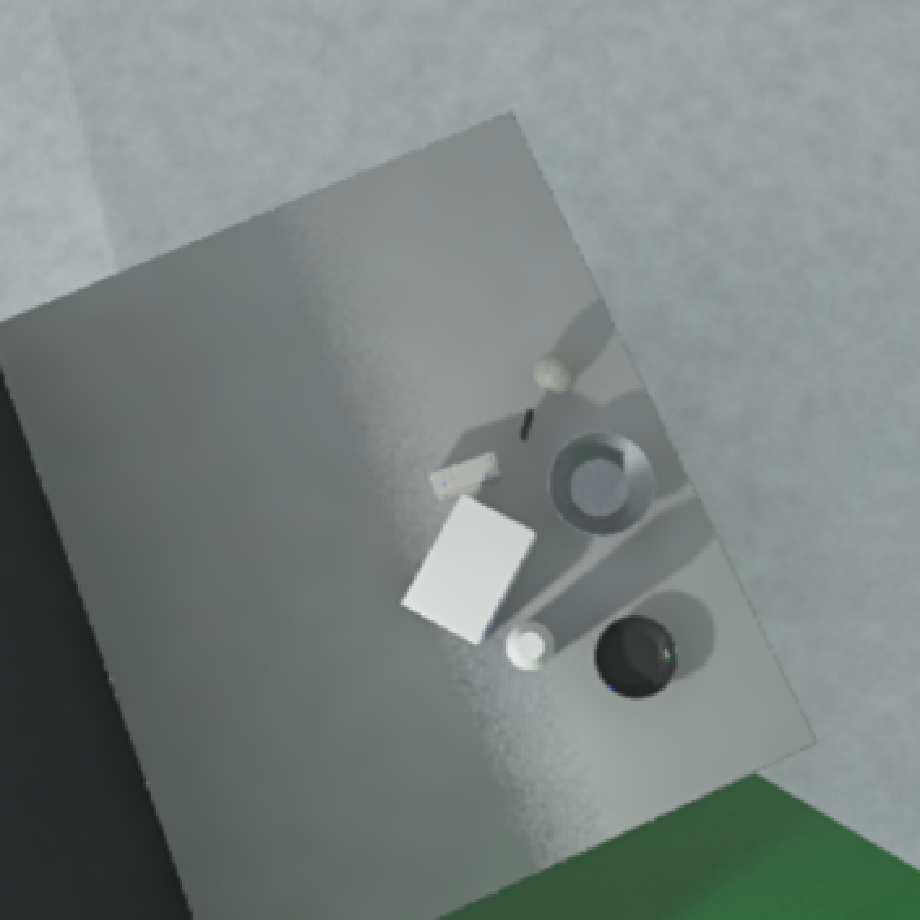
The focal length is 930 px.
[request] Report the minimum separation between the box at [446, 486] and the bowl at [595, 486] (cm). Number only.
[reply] 6.0
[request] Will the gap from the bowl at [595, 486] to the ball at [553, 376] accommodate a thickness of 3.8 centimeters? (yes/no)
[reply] yes
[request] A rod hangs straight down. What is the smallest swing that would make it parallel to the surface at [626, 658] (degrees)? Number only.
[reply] 90
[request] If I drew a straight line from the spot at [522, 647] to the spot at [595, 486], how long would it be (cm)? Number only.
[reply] 28.3
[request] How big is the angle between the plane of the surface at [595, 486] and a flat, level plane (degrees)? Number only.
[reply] 0
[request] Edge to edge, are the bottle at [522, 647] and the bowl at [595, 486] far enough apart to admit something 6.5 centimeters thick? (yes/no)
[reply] yes
